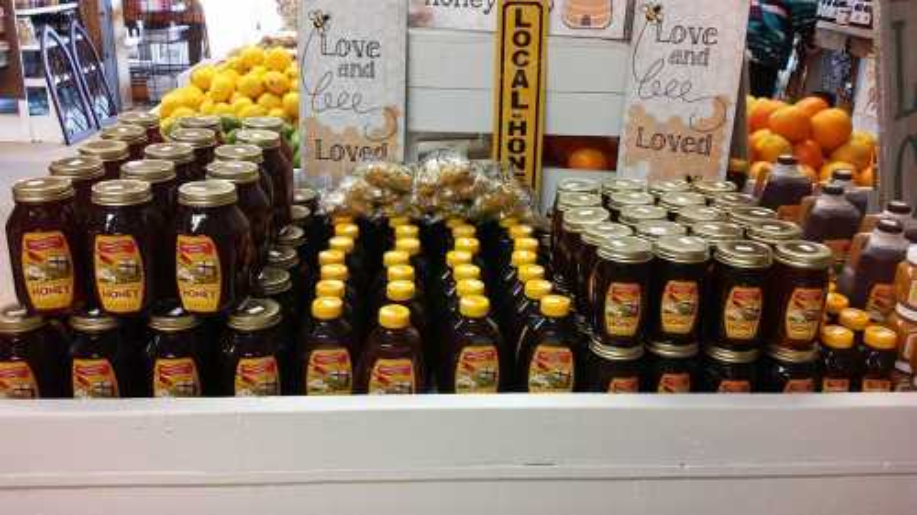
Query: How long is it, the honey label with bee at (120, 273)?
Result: about 0.1m
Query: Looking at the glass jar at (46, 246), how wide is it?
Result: about 0.1m
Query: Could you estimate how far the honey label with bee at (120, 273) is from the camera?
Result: about 1.4m
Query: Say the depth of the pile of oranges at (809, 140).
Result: about 2.5m
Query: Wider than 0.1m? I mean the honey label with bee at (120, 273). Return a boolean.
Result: false
